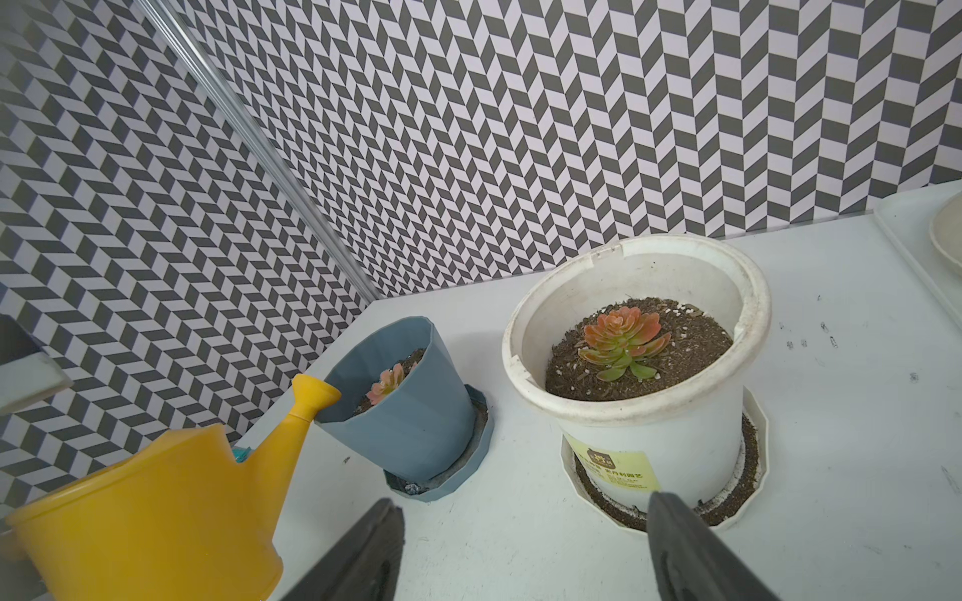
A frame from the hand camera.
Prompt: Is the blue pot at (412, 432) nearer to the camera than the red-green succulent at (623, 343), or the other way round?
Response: red-green succulent

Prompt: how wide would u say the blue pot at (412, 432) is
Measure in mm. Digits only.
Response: 160

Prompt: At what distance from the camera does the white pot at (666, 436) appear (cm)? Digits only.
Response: 18.0

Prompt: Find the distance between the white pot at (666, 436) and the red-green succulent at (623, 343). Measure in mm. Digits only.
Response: 73

